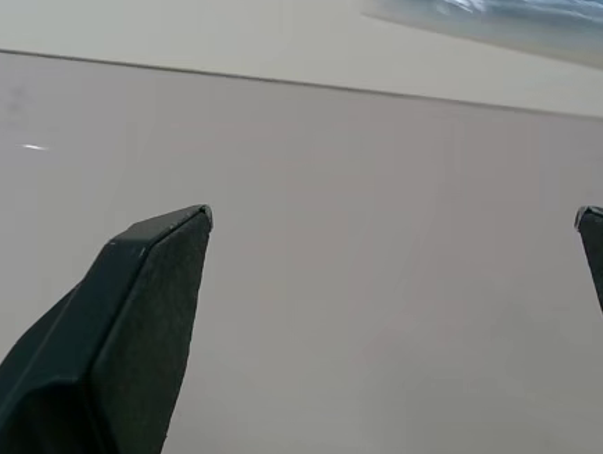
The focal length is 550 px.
- Depth-wise, point <449, 95> or point <573, 3>: which comes first?
Options: point <573, 3> | point <449, 95>
- point <449, 95>
- Check whether point <444, 118> lies at a greater depth than point <406, 52>.
Options: Yes | No
- No
- Is point <460, 6> further away from the camera than point <287, 65>?
Options: No | Yes
- Yes
- Please verify whether the lens is less than 30 inches from point <577, 85>.
Options: Yes | No
- Yes
- Measure how far point <406, 52> and point <287, 65> are from each other.
Options: 2.9 inches | 5.6 inches
- 2.9 inches
- Point <444, 118> and point <573, 3>: distance?
Options: 6.0 inches | 11.6 inches
- 6.0 inches
